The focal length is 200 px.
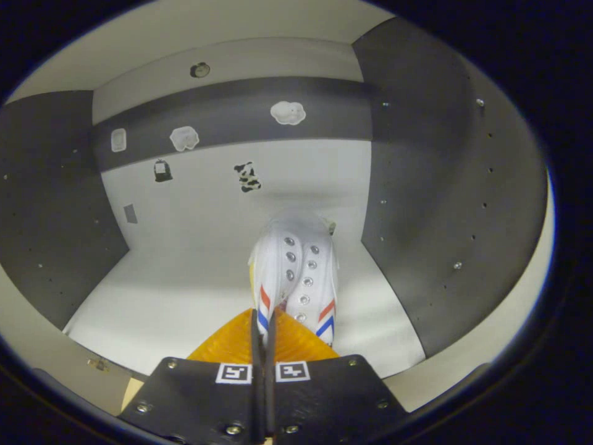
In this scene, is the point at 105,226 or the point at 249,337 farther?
the point at 105,226

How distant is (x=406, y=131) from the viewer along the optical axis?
0.613 feet

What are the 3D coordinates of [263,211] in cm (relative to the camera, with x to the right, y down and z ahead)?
(-5.4, -2.0, 32.2)

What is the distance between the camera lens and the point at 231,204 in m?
0.309

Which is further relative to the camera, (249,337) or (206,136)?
(206,136)

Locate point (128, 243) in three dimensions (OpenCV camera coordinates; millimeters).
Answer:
(-359, 51, 310)

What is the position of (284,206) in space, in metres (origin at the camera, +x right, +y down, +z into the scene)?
(-0.019, -0.030, 0.322)

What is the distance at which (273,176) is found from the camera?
29.7 centimetres

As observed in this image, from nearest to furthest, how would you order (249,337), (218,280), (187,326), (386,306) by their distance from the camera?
1. (249,337)
2. (187,326)
3. (386,306)
4. (218,280)

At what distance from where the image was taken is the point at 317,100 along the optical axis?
247 mm

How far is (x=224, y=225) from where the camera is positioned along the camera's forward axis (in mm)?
324

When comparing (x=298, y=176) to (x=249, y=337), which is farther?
(x=298, y=176)

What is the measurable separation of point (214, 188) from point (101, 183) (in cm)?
24.7

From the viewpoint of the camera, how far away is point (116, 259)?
0.267m

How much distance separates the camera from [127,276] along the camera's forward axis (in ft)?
0.783

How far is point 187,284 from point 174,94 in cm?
34.7

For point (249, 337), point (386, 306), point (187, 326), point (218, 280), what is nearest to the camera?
point (249, 337)

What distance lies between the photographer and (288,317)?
122 mm

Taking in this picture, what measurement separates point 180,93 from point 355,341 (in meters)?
0.453

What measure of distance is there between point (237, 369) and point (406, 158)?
10.49 inches

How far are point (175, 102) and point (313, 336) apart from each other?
14.52 inches

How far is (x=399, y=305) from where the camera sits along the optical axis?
21.6 centimetres

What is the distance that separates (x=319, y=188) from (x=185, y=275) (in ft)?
0.886
